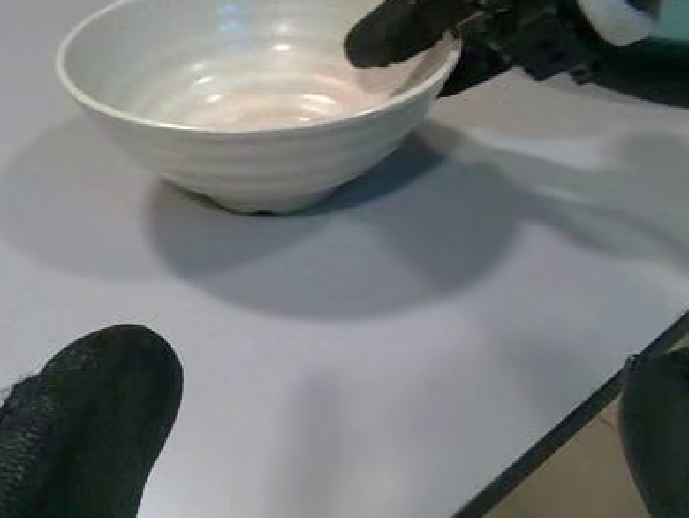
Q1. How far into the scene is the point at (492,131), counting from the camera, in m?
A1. 0.340 m.

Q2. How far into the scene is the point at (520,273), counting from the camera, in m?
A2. 0.270 m.

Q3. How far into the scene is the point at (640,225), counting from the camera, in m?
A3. 0.292 m.

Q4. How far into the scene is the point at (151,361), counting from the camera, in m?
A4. 0.087 m.

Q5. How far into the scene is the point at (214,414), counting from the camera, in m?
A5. 0.217 m.

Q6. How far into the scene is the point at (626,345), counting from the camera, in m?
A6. 0.245 m.

